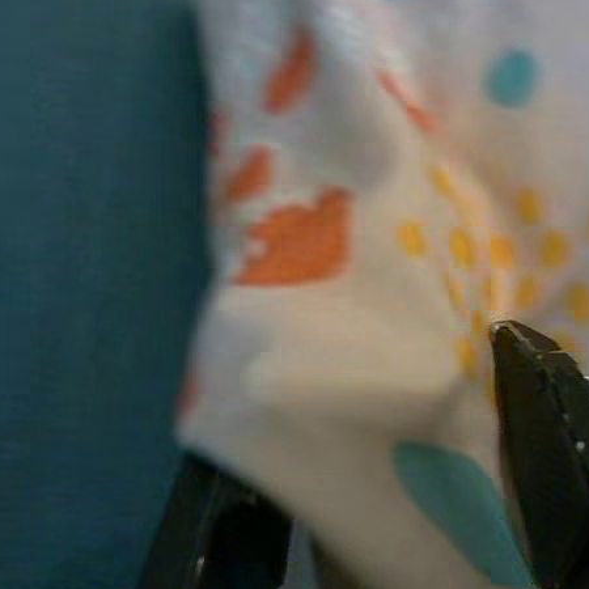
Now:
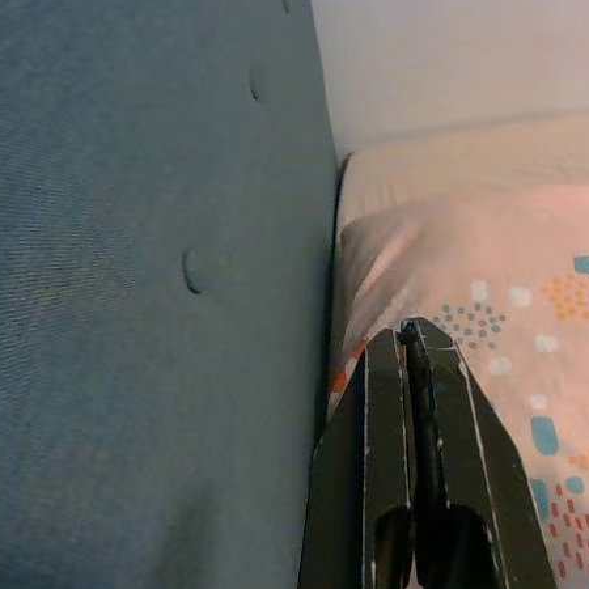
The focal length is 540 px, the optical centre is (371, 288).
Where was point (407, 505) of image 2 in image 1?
on the gripper
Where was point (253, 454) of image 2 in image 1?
out of view
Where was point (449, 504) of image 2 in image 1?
on the gripper
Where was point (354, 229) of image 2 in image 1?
out of view
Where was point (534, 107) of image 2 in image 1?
out of view
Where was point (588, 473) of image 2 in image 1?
out of view
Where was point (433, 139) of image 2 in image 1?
out of view
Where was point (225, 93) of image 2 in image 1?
out of view
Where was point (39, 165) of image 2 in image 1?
out of view
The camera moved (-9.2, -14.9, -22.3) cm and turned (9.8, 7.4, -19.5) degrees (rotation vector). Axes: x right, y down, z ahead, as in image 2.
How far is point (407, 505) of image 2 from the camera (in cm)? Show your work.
Same point in image 1: it moves with the camera, so can't triangulate
Depth: about 6.7 cm
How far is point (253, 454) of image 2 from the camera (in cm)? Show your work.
Same point in image 1: out of view, so can't triangulate
Depth: about 30.8 cm
